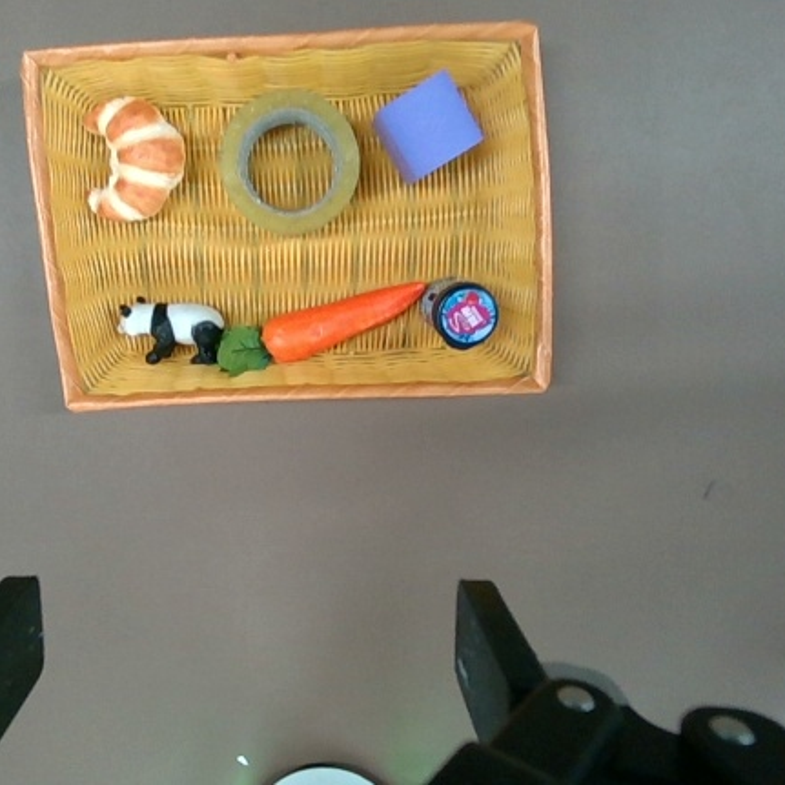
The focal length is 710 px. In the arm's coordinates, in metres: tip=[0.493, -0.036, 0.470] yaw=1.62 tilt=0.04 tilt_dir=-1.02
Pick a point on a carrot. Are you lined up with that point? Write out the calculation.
Carrot: at (301, 334)
Spot straight below the gripper: (298, 376)
Error right in the picture: about 0.003 m
Error up in the picture: about 0.034 m
Picture right, in the arm's axes = (cos(yaw), sin(yaw)) = (cos(1.62), sin(1.62)) = (-0.049, 0.999)
Picture up, in the arm's axes = (-sin(yaw), cos(yaw)) = (-0.999, -0.049)
Move = error right * picture right + error up * picture up = 0.003 * (-0.049, 0.999) + 0.034 * (-0.999, -0.049) = (-0.034, 0.001) m
Goal = tip + move = (0.493, -0.036) + (-0.034, 0.001) = (0.459, -0.035) m
Distance to move = sqrt((-0.034)^2 + 0.001^2) = 0.034 m
Lined up (within 0.02 m)? 0.034 >= 0.02, so no
